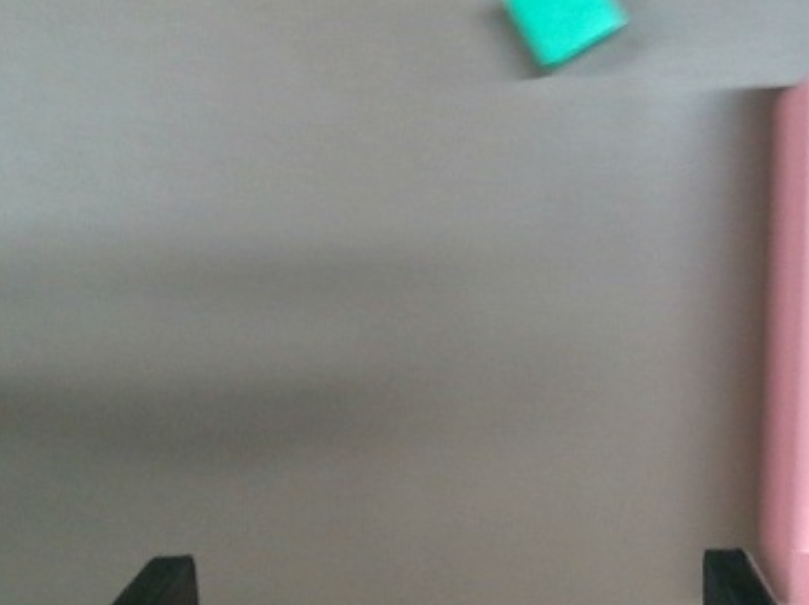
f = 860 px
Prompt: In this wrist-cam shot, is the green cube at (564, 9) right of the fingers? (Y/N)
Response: Y

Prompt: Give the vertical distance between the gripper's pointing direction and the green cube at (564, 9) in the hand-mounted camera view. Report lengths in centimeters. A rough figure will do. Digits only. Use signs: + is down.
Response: -16

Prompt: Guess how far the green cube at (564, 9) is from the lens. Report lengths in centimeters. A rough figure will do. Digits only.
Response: 48

